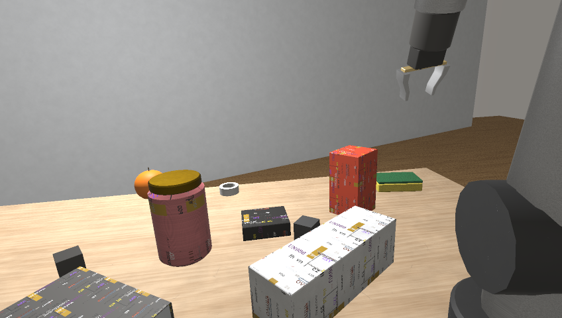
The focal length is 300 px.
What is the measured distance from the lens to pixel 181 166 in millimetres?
2707

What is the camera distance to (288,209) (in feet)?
2.153

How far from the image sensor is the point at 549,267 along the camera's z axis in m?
0.238

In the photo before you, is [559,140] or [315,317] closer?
[559,140]

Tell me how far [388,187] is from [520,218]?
477 millimetres

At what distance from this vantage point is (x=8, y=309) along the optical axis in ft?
1.168

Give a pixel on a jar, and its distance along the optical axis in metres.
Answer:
(179,217), 0.449 metres

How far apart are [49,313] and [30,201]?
8.062 feet

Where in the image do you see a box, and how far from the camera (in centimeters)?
(265, 223), 54.4 centimeters

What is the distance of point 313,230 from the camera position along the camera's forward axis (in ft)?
1.372

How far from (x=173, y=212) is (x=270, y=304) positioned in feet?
0.660

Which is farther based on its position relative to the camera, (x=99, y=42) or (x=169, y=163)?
(x=169, y=163)

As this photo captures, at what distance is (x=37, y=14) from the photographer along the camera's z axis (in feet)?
6.623

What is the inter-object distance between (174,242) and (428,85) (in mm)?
572

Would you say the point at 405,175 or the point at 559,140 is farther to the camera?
the point at 405,175

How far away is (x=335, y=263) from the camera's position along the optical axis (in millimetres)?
346

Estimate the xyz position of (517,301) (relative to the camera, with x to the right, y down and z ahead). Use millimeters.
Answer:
(218, 132, 279)

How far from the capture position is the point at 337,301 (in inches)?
14.31

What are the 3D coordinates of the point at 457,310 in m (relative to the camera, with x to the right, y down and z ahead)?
(0.189, 0.162, 0.322)
